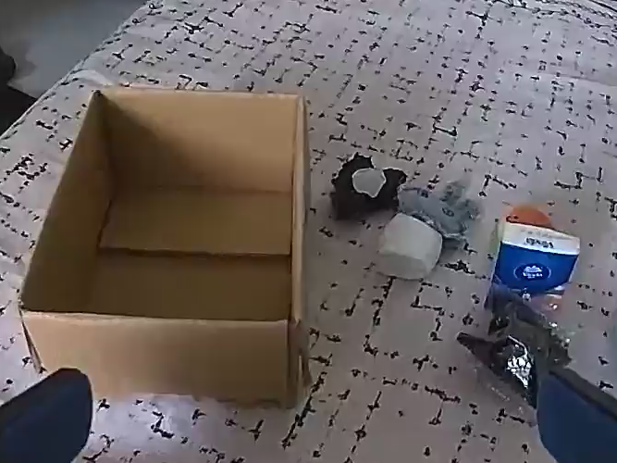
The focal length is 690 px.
After a quarter turn to the left, which edge would the grey-blue sock at pixel (440, 205) be closer to, the top or bottom? Answer in JSON.

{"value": "top"}

Is the claim 'the blue tissue pack is not on the right side of the photo' correct? Answer in JSON.

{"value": "no"}

Would turning the camera to the left make the open cardboard box at pixel (178, 242) drift toward the edge of the frame? Answer in JSON.

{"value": "no"}

Suppose a robot labels objects in order along a horizontal pass, and the blue tissue pack gets an earlier label than the white roll. Did it start at the left or right? Answer in JSON.

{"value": "right"}

